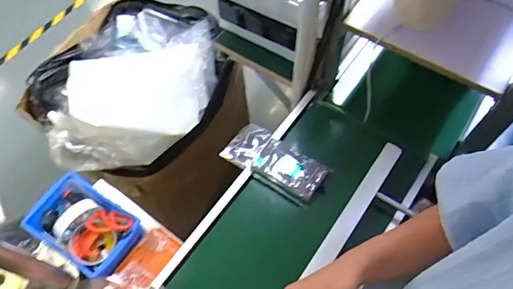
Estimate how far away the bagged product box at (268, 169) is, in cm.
81.3
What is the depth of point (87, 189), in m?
0.770
